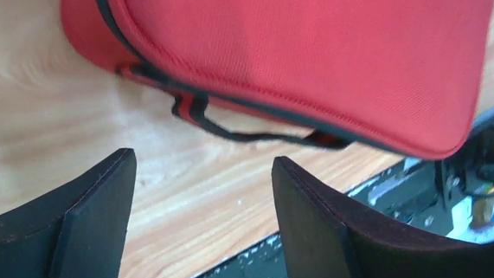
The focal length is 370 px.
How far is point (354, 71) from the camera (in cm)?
16.5
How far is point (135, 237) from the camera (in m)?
0.236
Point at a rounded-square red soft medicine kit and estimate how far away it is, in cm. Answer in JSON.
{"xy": [280, 16], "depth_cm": 14.3}
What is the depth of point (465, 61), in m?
0.211
